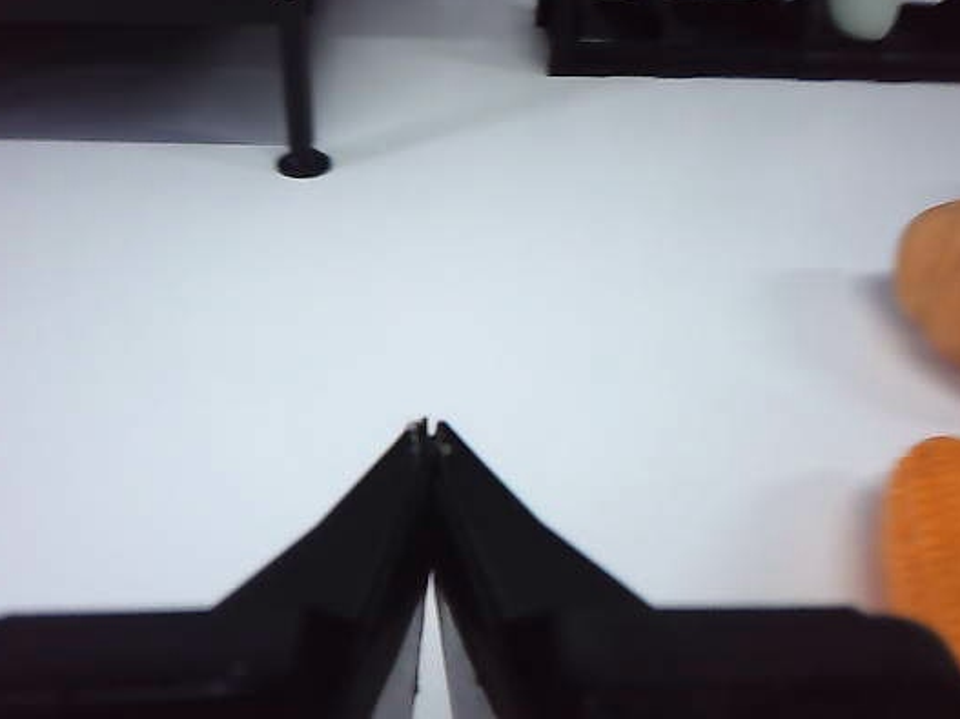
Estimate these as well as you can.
the potato @ <953, 283> left-right relation to gripper	Right.
TCP to the potato @ <953, 283> along tool axis	0.15m.
